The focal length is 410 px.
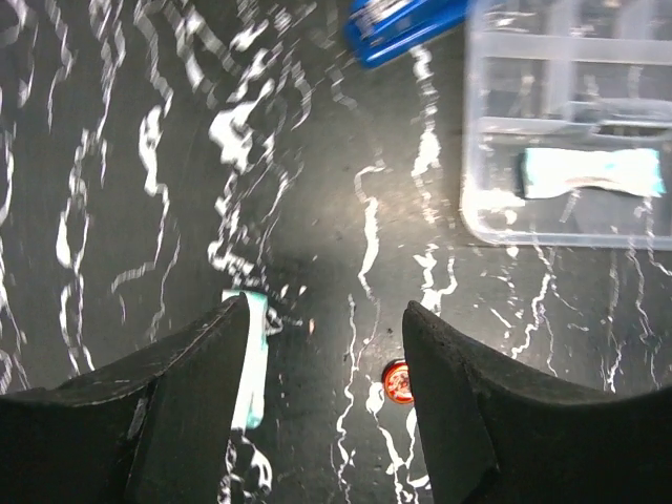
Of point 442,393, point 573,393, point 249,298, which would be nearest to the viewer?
point 573,393

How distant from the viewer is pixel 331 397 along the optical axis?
269 mm

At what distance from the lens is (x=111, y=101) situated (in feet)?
0.858

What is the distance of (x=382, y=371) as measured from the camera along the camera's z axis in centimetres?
26.8

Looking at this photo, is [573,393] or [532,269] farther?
[532,269]

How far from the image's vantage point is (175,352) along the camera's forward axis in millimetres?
92

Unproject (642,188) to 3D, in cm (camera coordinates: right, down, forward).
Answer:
(20.2, -4.3, 26.2)

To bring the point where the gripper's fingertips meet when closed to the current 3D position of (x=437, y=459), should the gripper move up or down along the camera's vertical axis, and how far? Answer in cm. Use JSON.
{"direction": "down", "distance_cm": 3.1}

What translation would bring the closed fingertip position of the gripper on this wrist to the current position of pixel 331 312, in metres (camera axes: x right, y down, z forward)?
(0.004, 0.018, 0.118)

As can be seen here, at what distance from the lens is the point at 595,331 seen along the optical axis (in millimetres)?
269

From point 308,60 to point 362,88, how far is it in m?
0.039

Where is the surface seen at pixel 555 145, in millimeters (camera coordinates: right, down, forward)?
(147, -71, 264)

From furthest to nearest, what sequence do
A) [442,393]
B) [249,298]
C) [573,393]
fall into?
[249,298] > [442,393] > [573,393]

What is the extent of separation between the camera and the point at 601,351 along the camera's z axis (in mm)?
269

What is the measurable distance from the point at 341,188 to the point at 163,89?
13.1 cm

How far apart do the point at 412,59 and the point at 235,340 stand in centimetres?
21.8

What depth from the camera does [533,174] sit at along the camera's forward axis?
25.3cm

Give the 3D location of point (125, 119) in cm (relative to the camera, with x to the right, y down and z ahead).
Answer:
(-13.0, -8.7, 26.2)

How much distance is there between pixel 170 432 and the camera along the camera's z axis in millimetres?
78

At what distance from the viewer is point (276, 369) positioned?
268 millimetres

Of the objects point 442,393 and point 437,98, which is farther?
point 437,98

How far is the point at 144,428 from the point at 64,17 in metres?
0.298

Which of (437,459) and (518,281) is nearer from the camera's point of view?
(437,459)

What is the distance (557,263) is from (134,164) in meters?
0.281

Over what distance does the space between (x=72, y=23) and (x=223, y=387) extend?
0.271 m

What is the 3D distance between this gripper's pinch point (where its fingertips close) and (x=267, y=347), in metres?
0.129

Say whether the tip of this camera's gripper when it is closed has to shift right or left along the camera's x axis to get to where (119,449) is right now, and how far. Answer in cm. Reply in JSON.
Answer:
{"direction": "left", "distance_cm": 2.9}
